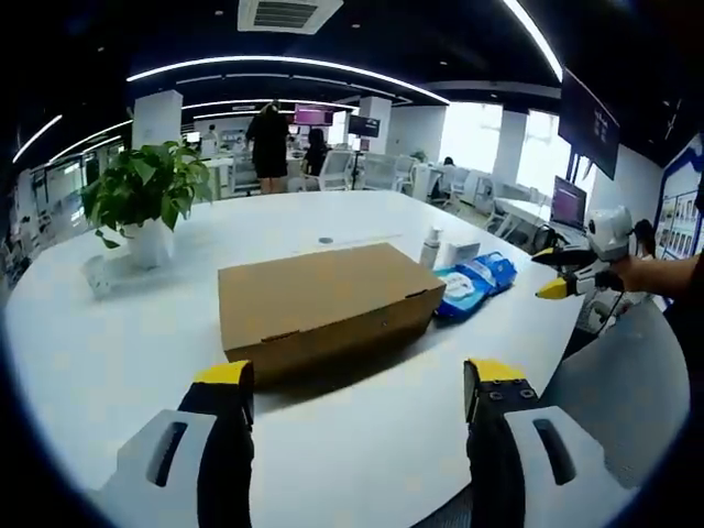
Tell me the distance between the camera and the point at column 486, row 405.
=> ~0.07 m
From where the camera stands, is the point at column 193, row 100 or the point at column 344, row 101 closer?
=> the point at column 193, row 100
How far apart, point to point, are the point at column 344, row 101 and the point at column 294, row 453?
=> ~7.71 m
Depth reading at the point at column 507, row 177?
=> ~4.07 m
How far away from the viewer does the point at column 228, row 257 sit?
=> ~0.49 m
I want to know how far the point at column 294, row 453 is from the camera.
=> ~0.17 m
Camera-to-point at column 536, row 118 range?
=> ~3.11 m
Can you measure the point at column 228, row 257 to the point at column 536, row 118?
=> ~5.65 m
